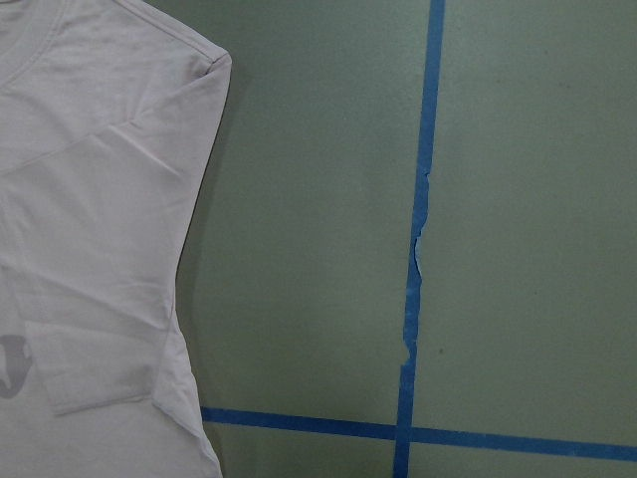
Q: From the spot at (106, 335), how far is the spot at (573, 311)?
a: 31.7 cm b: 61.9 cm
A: a
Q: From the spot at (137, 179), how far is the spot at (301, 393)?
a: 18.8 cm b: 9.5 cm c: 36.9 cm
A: a
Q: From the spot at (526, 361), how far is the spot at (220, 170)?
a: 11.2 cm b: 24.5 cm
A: b
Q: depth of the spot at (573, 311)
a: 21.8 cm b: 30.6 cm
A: b
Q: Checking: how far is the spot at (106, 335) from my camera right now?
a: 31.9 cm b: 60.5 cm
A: a
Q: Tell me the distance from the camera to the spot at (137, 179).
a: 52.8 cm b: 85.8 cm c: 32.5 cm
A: c
